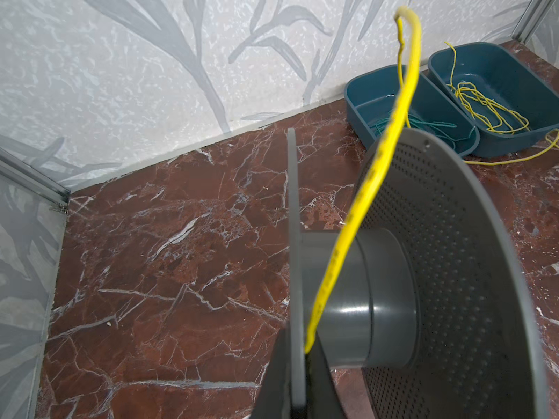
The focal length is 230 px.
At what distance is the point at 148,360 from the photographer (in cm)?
36.0

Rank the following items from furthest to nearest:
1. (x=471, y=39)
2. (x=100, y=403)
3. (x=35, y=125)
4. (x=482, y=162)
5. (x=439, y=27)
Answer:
(x=471, y=39) → (x=439, y=27) → (x=35, y=125) → (x=482, y=162) → (x=100, y=403)

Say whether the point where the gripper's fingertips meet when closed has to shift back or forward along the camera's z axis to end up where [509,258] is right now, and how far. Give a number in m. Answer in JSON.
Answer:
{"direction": "back", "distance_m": 0.030}

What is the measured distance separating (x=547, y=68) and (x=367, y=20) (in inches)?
17.31

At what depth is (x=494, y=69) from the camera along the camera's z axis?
0.464 metres

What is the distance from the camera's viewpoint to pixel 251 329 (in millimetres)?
352

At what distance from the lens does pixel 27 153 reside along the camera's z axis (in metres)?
0.494

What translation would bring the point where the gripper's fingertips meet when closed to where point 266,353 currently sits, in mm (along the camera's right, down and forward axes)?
(-25, 139, 241)

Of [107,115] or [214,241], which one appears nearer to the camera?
[214,241]

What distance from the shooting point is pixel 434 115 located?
438 mm

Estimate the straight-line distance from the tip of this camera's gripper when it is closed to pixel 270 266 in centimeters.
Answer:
30.0

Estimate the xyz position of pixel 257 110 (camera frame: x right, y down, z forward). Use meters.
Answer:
(-0.048, -0.217, 0.559)

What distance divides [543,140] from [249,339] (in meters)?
0.631

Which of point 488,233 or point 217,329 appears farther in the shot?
point 217,329

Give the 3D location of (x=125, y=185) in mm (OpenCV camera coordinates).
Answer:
(-322, -47, 529)

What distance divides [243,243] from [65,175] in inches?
17.32

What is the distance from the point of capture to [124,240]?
1.525 feet

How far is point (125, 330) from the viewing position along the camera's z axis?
1.271 feet

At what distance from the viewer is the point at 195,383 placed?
1.100ft

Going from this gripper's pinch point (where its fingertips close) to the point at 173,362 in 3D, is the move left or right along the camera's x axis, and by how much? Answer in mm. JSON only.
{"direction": "left", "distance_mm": 158}

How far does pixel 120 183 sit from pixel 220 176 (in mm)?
222

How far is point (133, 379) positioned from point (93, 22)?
0.488m

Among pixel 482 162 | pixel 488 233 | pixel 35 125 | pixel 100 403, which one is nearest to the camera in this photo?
pixel 488 233

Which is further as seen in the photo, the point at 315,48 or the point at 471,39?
the point at 471,39

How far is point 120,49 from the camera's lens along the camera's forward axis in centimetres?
40.7

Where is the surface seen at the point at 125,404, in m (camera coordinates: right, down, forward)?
(-0.207, 0.247, 0.341)

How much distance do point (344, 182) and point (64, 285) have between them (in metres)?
0.523
